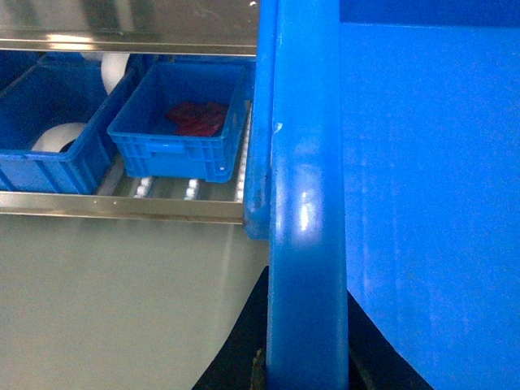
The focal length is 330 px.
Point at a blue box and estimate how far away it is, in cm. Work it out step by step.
Pixel: (152, 152)
Opposite edges: (117, 116), (243, 124)
Apparent size = √((243 - 117)² + (124 - 116)²) = 126 px
True size ≈ 35.5 cm
Distance from the camera = focal length × true size / apparent size = 330 × 35.5 / 126 = 93.0 cm
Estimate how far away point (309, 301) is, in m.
0.065
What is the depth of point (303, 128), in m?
0.074
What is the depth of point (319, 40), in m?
0.080
